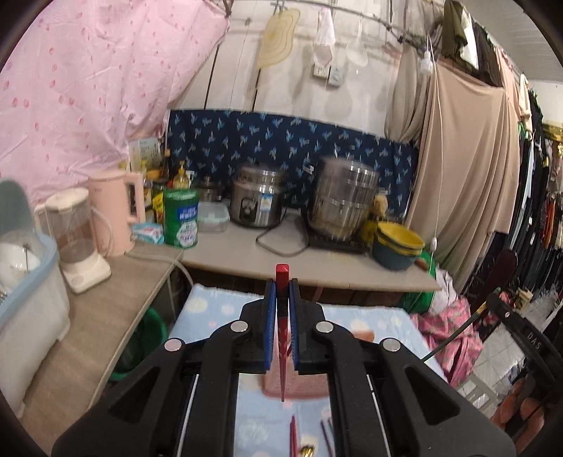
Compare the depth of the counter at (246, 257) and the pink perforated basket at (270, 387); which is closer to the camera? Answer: That would be the pink perforated basket.
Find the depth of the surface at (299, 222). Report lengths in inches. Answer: Roughly 44.3 inches from the viewpoint.
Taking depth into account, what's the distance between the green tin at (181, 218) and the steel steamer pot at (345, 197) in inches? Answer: 23.2 inches or so.
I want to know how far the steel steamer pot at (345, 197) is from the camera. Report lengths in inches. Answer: Approximately 31.5 inches.
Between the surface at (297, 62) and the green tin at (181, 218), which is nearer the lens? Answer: The green tin at (181, 218), by the look of it.
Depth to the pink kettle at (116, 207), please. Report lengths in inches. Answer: I'd say 18.8 inches.
